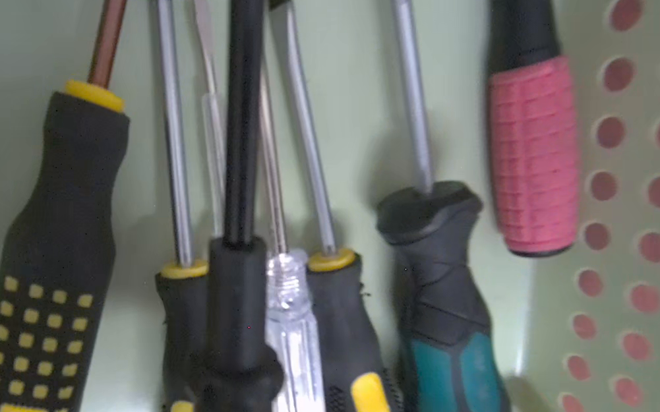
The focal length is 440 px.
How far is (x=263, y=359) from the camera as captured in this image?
0.231 feet

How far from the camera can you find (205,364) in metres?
0.068

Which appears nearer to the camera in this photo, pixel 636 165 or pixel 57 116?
pixel 57 116

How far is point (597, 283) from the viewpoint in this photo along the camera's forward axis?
15.9 centimetres

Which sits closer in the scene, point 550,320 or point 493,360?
point 493,360

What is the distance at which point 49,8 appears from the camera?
0.100m

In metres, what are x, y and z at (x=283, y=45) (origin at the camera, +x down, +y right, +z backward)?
(-0.040, -0.014, -0.127)

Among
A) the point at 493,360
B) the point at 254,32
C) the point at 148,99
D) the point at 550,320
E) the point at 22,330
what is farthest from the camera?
the point at 550,320

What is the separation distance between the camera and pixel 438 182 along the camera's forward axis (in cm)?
14.7

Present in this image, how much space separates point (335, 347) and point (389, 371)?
0.041 metres

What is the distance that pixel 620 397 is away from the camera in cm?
15.6

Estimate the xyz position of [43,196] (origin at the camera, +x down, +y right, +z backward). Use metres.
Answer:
(-0.003, -0.067, -0.093)

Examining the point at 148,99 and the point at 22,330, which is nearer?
the point at 22,330

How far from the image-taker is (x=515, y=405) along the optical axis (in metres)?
0.190

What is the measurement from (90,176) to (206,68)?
42 mm

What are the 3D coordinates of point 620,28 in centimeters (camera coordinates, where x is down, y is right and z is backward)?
(-4.4, 7.6, -14.7)

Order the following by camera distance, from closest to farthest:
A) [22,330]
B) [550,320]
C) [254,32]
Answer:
[254,32] → [22,330] → [550,320]

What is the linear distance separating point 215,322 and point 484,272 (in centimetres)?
12.9

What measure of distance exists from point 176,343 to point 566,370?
13.8cm

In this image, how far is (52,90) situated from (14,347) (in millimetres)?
60

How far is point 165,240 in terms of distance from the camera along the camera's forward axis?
0.121 m

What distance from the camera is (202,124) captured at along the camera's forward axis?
0.397 ft

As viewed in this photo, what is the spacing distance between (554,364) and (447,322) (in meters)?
0.061
